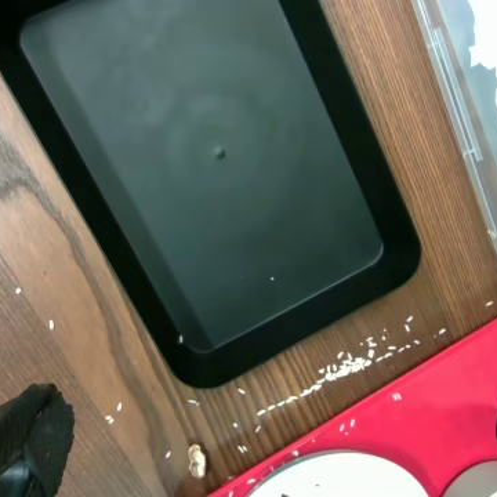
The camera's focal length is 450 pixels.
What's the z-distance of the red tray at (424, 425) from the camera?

About 0.374 metres.

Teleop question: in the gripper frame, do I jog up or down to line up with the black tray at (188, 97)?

Up.

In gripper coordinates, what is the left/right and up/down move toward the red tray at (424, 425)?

0.117 metres to the right, then 0.225 metres down.

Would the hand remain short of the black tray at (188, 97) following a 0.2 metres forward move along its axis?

Yes.

